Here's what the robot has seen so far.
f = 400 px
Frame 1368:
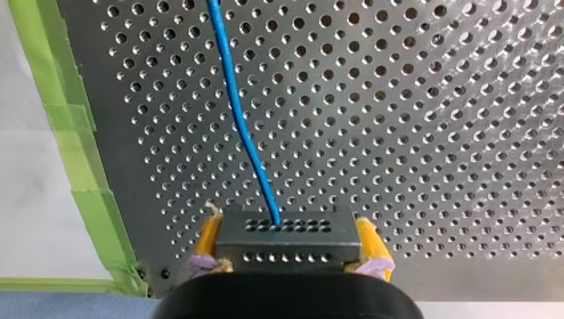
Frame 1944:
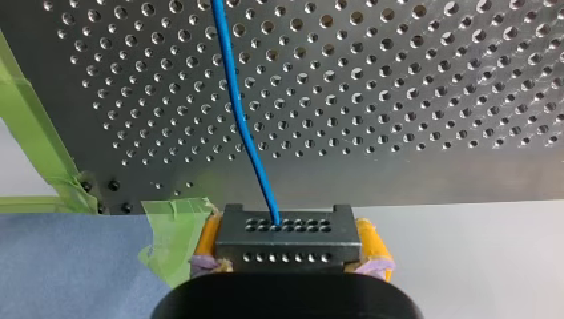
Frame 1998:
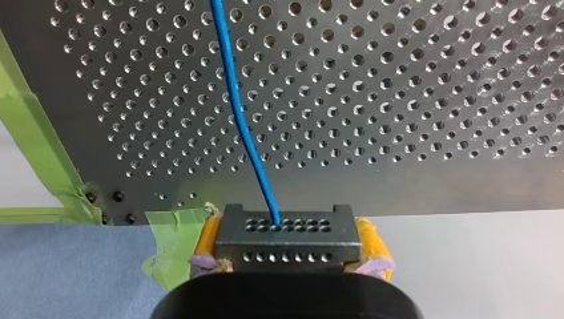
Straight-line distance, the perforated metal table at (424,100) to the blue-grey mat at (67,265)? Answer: Looks like 0.505 metres.
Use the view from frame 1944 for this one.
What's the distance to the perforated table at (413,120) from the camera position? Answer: I'd estimate 0.314 metres.
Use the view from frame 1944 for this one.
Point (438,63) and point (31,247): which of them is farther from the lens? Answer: Point (31,247).
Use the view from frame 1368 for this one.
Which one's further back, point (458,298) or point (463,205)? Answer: I think point (458,298).
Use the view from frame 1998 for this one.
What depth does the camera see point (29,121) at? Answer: Point (29,121) sits about 0.343 metres away.
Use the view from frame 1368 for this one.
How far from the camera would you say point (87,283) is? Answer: Approximately 0.488 metres.
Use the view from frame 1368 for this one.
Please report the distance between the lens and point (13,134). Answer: The depth is 0.379 metres.
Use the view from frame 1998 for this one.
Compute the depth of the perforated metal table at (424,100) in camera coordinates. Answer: The depth is 0.299 metres.
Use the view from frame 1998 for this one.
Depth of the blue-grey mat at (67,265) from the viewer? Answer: Its depth is about 0.548 metres.
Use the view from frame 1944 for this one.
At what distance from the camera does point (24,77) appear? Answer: About 0.318 metres.
